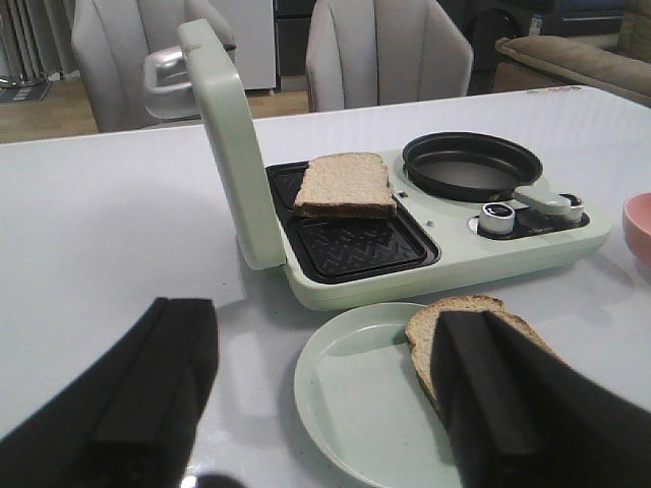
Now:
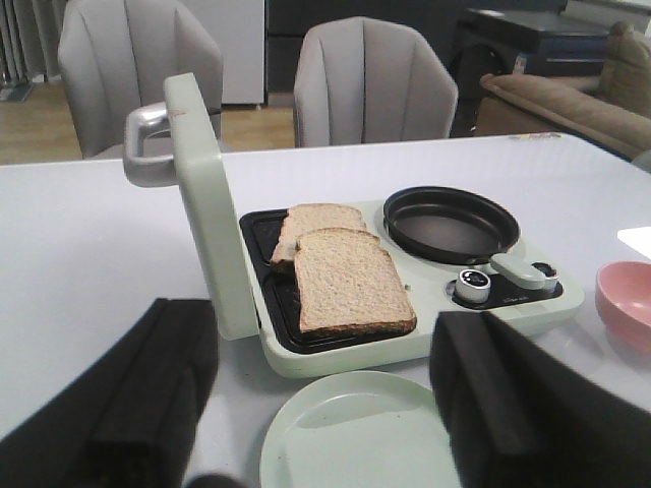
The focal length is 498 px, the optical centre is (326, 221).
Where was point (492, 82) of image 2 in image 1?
[508, 46]
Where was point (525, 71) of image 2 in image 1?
[541, 33]
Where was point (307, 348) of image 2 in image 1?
[333, 279]
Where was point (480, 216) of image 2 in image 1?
[501, 157]
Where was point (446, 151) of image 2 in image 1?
[464, 107]
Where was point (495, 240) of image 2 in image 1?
[518, 179]
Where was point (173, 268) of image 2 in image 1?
[197, 223]
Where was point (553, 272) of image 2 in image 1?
[579, 202]
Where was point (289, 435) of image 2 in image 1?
[320, 363]
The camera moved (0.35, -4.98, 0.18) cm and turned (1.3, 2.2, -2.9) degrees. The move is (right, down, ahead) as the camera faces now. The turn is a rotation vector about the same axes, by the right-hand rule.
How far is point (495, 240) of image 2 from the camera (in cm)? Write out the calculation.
In image 1: (518, 179)
Lens distortion: small
With the camera's turn undone = (518, 179) rotated by (-1.3, -2.2, 2.9) degrees = (498, 200)
Disparity in y = 200 − 240 = -40 px
Pixels from centre = 200 − 221 = -21 px
Depth = (focal length × move down − pixels from centre × move ahead) ÷ disparity = (498 × (-4.98) − (-21) × 0.18) ÷ (-40) = (-2480.04 − (-3.78)) ÷ (-40) = -2476.26 ÷ (-40) = 61.9 cm
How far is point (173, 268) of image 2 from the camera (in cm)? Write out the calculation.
In image 1: (197, 223)
Lens distortion: small
With the camera's turn undone = (197, 223) rotated by (-1.3, -2.2, 2.9) degrees = (176, 227)
Disparity in y = 227 − 268 = -41 px
Pixels from centre = 227 − 221 = 6 px
Depth = (focal length × move down − pixels from centre × move ahead) ÷ disparity = (498 × (-4.98) − 6 × 0.18) ÷ (-41) = (-2480.04 − 1.08) ÷ (-41) = -2481.12 ÷ (-41) = 60.5 cm
